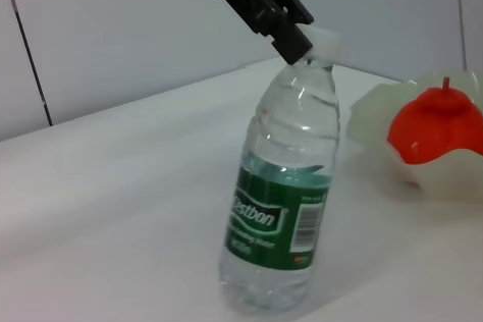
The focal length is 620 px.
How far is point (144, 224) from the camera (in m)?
0.56
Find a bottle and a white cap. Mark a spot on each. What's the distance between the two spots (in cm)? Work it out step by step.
Bottle: pixel (293, 131), depth: about 37.7 cm
White cap: pixel (327, 42), depth: about 38.6 cm
Offset across the image: about 6.0 cm
Depth offset = 38.6 - 37.7 = 0.9 cm
Distance = sqrt(offset across the image^2 + depth offset^2) = sqrt(6.0^2 + 0.9^2) = 6.1 cm
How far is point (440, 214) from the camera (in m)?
0.49
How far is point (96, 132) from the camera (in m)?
0.83
